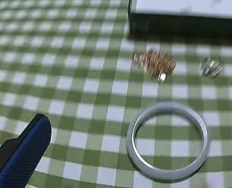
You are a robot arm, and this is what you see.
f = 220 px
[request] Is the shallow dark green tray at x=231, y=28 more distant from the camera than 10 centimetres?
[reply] yes
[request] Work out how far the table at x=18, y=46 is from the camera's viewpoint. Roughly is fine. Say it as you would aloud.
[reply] twenty-six centimetres
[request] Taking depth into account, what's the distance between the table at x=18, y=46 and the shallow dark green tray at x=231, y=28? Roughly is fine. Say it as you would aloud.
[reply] twenty-six centimetres
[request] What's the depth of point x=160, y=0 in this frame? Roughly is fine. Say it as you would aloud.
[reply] twenty-eight centimetres
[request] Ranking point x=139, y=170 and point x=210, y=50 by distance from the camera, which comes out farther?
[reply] point x=210, y=50
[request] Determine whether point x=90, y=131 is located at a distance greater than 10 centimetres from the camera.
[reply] yes
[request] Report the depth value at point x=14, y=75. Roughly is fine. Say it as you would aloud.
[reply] twenty-three centimetres
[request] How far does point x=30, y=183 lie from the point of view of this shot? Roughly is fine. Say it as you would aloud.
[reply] seventeen centimetres
